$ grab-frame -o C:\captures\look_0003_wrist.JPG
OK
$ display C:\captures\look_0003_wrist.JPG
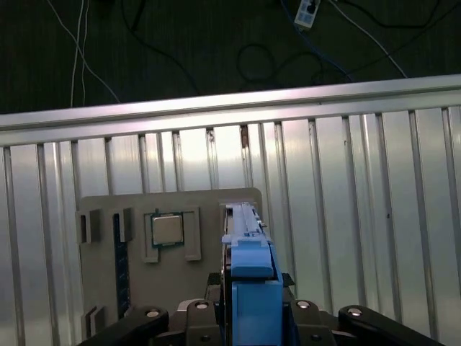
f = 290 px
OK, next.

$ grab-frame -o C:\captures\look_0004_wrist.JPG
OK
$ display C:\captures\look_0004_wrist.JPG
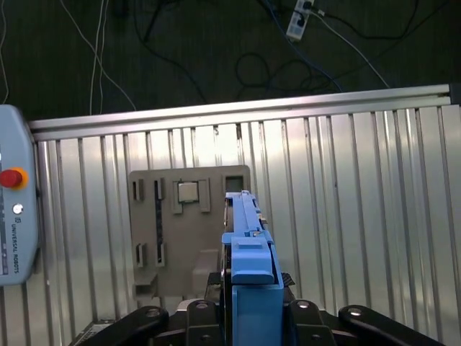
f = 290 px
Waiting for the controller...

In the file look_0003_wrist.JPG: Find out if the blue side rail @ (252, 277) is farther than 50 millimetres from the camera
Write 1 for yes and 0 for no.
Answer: 1
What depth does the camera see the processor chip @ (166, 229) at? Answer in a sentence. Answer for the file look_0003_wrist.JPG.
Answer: It's about 313 millimetres away.
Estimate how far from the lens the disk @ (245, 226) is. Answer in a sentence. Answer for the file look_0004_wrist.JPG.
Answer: Its depth is about 172 millimetres.
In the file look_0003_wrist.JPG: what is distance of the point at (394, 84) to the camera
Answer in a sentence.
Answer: I'd estimate 334 millimetres.
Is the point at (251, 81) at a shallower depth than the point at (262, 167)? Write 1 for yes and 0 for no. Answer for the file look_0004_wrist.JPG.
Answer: 0
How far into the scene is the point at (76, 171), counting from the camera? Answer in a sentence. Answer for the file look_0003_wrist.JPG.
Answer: It's about 336 millimetres away.
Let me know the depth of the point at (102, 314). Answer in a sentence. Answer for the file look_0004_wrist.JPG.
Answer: Its depth is about 495 millimetres.
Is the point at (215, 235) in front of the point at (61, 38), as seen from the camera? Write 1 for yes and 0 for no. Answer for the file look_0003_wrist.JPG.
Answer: 1
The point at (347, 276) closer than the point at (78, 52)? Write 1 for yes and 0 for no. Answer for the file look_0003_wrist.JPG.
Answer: 1
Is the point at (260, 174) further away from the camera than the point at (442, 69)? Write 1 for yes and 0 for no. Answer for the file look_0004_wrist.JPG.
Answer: 0
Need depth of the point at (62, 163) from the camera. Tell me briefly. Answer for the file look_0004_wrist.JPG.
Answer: Looks like 501 millimetres.
